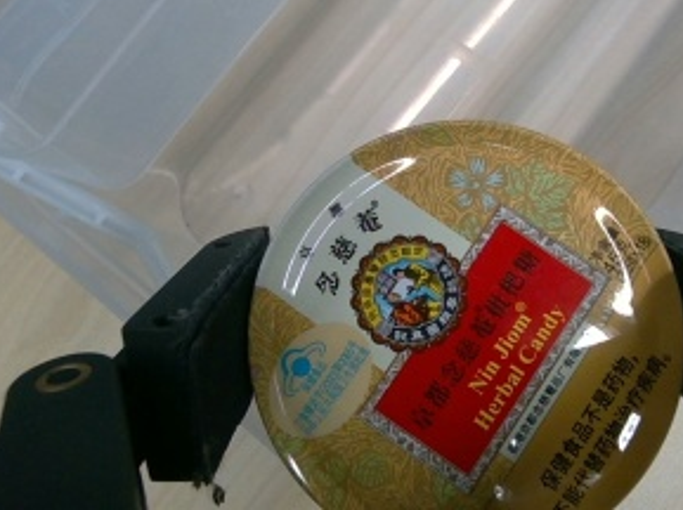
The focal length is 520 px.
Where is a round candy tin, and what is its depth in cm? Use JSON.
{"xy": [469, 310], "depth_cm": 7.8}
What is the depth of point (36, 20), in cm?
25.3
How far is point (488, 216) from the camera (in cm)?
7.9
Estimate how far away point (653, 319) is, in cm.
7.8
